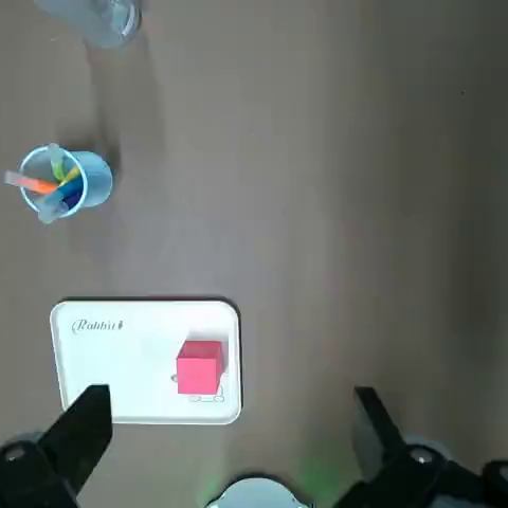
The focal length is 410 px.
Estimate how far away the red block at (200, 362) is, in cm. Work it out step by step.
Real size ~ 8.3 cm
Opposite edges: (200, 341), (200, 395)
Size in the image = 395 - 341 = 54 px
Distance from the camera = focal length * real size / size in the image = 410 * 8.3 / 54 = 63.0 cm
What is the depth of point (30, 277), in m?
0.656
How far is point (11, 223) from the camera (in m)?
0.636
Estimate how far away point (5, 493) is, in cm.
7.7
